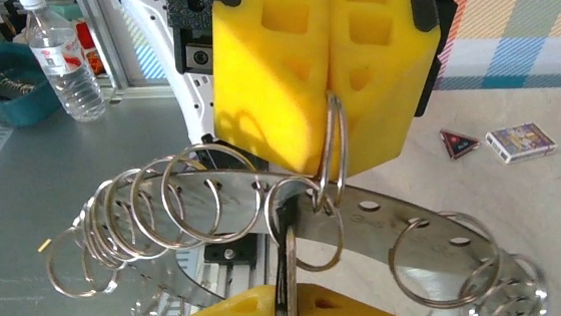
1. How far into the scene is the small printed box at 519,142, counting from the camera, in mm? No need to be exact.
626 millimeters.
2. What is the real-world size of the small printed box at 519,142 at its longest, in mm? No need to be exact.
93 millimeters.
